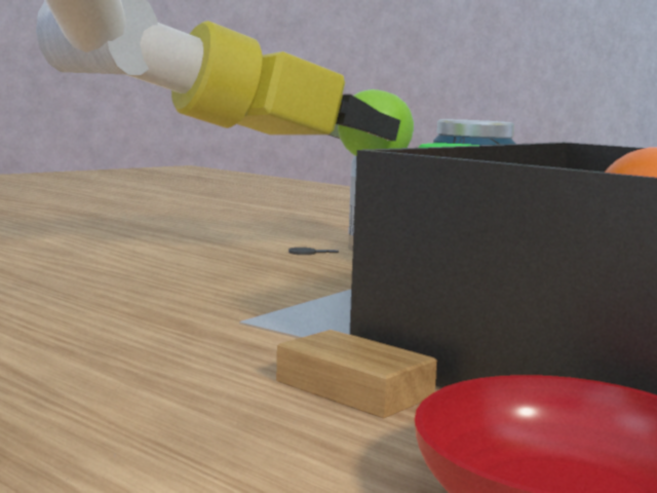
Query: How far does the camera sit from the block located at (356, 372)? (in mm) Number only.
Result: 406
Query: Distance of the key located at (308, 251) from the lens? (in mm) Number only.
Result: 801
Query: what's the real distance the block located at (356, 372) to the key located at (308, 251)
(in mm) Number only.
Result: 400
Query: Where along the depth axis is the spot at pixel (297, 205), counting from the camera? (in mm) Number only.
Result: 1138
